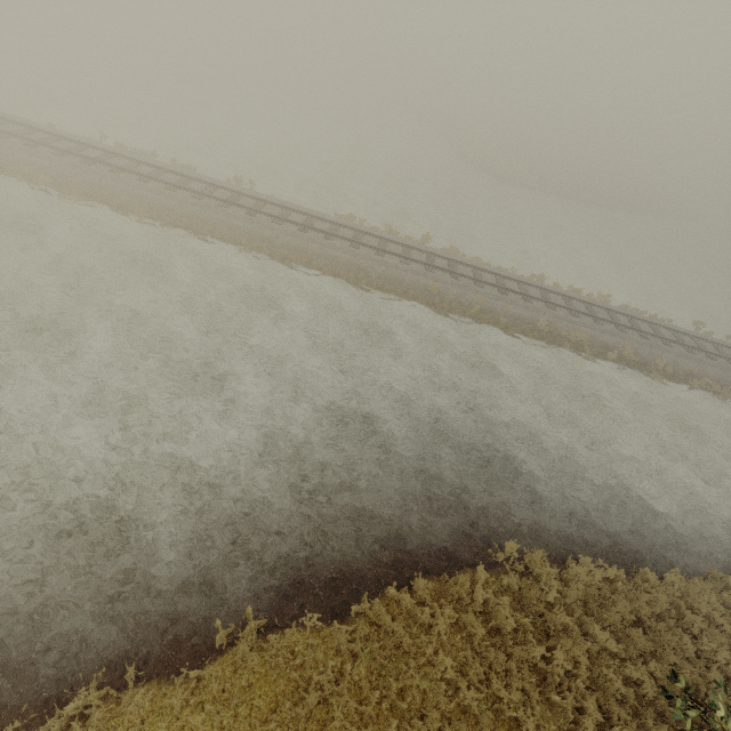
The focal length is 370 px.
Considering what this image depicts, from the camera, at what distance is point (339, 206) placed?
25.4m

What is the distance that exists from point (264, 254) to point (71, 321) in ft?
28.1

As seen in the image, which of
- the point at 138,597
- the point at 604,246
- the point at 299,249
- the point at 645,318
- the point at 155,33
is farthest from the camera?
the point at 155,33

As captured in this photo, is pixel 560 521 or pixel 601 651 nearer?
pixel 601 651

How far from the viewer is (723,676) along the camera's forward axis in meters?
9.20

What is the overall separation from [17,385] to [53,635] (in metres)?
6.91

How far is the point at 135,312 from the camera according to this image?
44.0 feet

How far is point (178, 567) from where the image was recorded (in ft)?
26.4

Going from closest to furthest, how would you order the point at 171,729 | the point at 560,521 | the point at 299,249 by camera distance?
the point at 171,729 < the point at 560,521 < the point at 299,249

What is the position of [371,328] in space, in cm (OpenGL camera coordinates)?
(28, 165, -1620)

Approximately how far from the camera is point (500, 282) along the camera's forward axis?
68.4ft

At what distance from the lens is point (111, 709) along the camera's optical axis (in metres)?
6.25

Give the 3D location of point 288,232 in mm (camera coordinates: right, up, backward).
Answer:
(-3998, 6900, -18953)

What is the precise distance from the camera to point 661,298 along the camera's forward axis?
2872cm

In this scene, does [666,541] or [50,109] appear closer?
[666,541]

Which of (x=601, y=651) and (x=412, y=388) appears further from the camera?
(x=412, y=388)

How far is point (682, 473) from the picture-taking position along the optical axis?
14.6 meters

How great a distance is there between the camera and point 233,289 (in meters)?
15.8

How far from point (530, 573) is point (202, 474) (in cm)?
917
